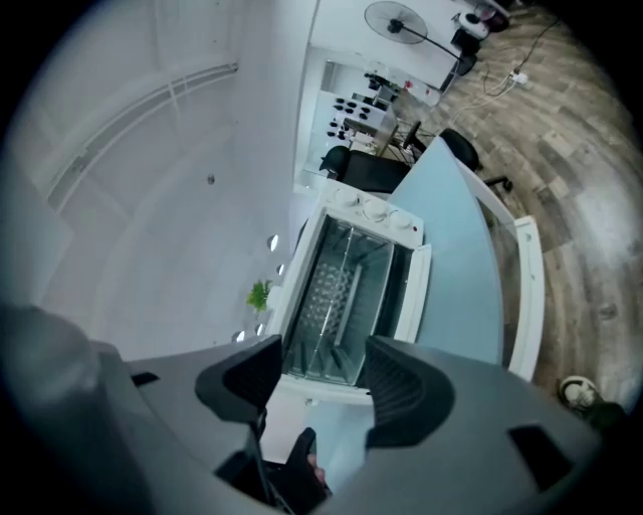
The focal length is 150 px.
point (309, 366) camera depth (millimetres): 281
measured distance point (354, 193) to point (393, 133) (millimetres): 1205
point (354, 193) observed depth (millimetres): 289
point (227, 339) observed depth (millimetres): 4171
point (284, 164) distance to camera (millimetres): 3092
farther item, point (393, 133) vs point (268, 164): point (268, 164)
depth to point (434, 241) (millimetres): 286
